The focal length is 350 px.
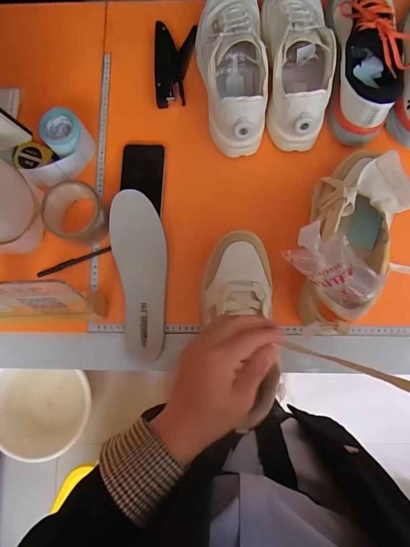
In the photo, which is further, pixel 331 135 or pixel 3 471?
pixel 3 471

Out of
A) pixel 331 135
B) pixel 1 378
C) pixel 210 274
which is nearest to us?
pixel 210 274

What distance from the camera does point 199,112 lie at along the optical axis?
0.603 metres

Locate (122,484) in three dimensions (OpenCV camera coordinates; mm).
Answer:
(-65, 168, 281)

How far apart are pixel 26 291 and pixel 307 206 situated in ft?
1.423

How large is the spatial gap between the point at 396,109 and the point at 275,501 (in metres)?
0.571

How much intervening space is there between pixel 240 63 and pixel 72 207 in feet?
1.158

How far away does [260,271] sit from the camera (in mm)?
499

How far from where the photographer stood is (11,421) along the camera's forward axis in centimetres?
116.6

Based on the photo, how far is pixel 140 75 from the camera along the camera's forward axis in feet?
2.005

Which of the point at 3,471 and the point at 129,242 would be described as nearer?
the point at 129,242

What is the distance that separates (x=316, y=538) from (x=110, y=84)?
2.233ft

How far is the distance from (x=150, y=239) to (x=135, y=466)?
340 mm

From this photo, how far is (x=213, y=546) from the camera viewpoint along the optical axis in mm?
278

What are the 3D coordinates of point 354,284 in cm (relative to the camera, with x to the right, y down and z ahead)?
(18.8, 1.4, 44.5)

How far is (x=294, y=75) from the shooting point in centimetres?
56.7

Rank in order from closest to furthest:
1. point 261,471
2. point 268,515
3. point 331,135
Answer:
point 268,515 → point 261,471 → point 331,135

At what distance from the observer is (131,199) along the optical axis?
21.38 inches

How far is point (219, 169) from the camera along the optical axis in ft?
1.930

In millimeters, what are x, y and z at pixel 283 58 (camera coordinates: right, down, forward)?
(114, -312, 513)

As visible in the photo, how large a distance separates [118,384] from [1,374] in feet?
1.281

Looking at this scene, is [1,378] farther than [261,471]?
Yes

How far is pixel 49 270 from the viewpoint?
0.570 metres
